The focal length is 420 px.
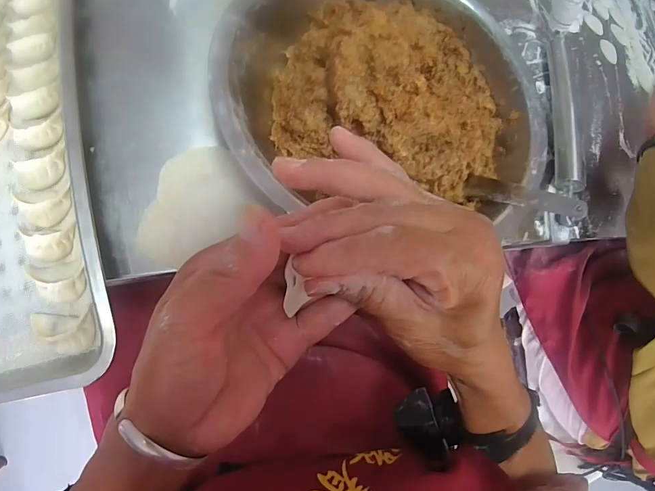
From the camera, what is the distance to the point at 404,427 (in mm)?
278

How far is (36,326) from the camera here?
0.277m

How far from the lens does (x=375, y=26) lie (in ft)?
0.924

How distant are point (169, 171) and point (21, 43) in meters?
0.228

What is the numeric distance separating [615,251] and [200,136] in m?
0.639

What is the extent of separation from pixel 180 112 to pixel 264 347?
24.7 cm

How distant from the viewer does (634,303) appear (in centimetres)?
46.7

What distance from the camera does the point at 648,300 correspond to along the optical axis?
46.1 centimetres

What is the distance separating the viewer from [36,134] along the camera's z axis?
0.956 feet

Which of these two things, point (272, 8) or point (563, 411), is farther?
point (563, 411)

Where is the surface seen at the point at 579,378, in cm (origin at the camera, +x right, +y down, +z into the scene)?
(35.3, 16.6, 47.6)

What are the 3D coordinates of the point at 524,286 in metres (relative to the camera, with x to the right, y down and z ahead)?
(0.286, 0.051, 0.554)

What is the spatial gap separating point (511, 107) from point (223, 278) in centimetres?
33.0

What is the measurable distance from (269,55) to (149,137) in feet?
0.428

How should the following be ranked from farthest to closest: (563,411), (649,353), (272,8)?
(563,411), (649,353), (272,8)

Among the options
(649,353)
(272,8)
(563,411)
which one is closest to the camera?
(272,8)

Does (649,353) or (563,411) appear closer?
(649,353)

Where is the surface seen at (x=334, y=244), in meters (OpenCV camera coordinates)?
(0.003, -0.001, 0.181)

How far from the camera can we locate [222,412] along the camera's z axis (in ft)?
0.602

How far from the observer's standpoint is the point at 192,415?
6.63 inches

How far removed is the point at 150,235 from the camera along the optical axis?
12.83 inches

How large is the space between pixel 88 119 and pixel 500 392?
1.311ft

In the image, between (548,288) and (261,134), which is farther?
(548,288)
